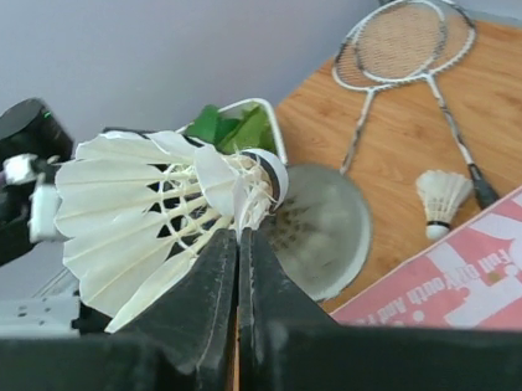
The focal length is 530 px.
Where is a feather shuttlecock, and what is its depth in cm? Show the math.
Pixel: (443, 188)
Opposite edges: (424, 206), (468, 197)
Size in the image = sqrt((468 - 424)**2 + (206 - 197)**2) = 45 px
True size ~ 5.3 cm
Distance from the camera = focal length * true size / size in the image = 530 * 5.3 / 45 = 62.4 cm
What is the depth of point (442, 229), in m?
0.633
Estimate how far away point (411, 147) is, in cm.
76.9
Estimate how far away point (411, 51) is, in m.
0.904
